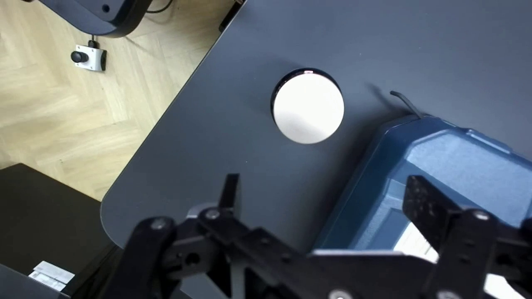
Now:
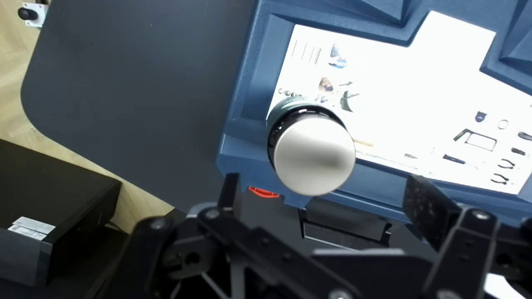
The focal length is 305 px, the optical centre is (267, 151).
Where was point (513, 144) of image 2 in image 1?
out of view
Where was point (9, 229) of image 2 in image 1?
[30, 276]
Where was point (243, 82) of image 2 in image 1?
hidden
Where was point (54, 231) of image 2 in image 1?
[72, 281]
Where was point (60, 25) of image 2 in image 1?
[157, 151]
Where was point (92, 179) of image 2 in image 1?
hidden
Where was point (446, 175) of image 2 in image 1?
out of view
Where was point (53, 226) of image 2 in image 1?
[72, 275]
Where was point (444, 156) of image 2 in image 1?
out of view
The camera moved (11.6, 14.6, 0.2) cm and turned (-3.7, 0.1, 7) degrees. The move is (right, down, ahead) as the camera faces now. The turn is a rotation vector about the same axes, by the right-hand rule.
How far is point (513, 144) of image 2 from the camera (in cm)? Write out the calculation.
Same point in image 1: out of view, so can't triangulate
Estimated depth ≈ 31.7 cm
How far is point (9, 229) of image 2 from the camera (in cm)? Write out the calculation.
Same point in image 1: (30, 276)
Lens distortion: small
Without the rotation = (30, 276) rotated by (3.7, -0.1, -7) degrees = (51, 281)
Parallax in y = 281 - 229 = 52 px
Pixels from centre = 281 - 151 = 130 px
Depth = (focal length · move down - pixels from centre · move ahead) / parallax = (305 · 14.6 - 130 · 0.2) / 52 = (4453 - 26) / 52 = 4427 / 52 = 85.1 cm
